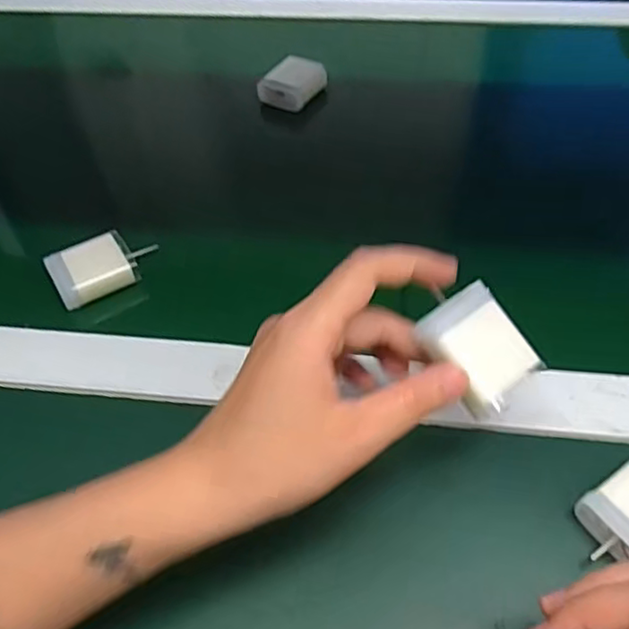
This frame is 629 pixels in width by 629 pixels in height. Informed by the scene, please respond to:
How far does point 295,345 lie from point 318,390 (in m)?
0.020

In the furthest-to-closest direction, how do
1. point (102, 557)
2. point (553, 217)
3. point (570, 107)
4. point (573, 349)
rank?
1. point (573, 349)
2. point (553, 217)
3. point (570, 107)
4. point (102, 557)

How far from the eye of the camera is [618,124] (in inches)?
81.96

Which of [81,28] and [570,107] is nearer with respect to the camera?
[81,28]

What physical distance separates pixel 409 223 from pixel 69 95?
4.466 feet

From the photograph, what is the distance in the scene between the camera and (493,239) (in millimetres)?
2622

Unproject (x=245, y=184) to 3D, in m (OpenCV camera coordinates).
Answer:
(-0.234, -0.439, 2.164)

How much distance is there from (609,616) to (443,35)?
219.8 centimetres

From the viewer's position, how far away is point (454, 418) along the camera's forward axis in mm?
348

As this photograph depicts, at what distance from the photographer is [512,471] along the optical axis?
330 millimetres

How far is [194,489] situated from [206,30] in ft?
5.996

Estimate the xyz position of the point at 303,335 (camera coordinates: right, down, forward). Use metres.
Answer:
(-0.004, 0.008, 0.257)

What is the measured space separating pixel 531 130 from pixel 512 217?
0.372m

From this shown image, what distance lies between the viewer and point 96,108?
1.813m

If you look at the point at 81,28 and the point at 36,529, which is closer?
the point at 36,529

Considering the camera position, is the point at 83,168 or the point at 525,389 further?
the point at 83,168

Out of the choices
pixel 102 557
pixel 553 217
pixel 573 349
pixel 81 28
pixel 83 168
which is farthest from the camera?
pixel 573 349

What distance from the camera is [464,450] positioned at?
340 millimetres

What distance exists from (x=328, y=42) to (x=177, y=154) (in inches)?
26.03

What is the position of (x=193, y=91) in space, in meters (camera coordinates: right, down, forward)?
(-0.361, -0.662, 1.912)

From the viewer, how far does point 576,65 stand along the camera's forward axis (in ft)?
6.692

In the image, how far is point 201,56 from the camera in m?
1.856

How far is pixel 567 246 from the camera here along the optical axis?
2.499 meters
